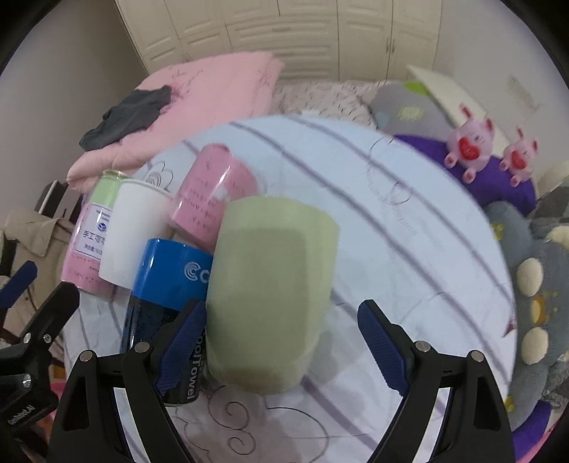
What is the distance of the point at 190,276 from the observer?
133mm

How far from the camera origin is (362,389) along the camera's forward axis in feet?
0.421

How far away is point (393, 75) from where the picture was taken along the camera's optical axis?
3.931 feet

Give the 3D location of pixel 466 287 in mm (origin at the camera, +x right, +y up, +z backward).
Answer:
(168, -39, -143)

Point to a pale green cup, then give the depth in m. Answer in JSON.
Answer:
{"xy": [267, 284], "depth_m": 0.107}

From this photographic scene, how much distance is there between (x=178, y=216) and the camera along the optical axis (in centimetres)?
14.8

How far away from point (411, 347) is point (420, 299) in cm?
10.1

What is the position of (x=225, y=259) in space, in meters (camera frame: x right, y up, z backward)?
(-0.029, -0.008, -0.115)

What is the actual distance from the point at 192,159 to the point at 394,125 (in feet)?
2.734

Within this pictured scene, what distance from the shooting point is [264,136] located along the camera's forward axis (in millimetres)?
248

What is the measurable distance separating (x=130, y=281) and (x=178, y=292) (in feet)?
0.208

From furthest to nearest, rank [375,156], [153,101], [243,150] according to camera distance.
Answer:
[153,101] → [243,150] → [375,156]

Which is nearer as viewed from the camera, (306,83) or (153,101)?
(153,101)

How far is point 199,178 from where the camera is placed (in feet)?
0.498

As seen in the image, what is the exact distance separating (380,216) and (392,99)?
37.57 inches

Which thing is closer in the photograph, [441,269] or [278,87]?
[441,269]

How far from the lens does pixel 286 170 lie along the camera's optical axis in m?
0.220

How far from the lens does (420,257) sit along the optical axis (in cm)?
16.3
